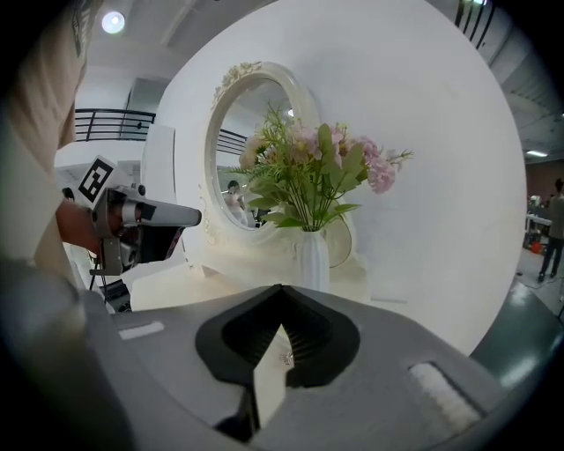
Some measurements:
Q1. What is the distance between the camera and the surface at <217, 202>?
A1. 547 millimeters

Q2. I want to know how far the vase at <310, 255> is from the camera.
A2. 227 millimeters

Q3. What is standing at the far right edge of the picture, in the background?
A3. A person

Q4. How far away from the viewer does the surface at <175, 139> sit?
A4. 898 millimeters

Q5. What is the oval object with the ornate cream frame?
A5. A mirror

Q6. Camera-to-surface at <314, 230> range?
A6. 227 millimeters

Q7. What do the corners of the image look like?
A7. Dark, almost black

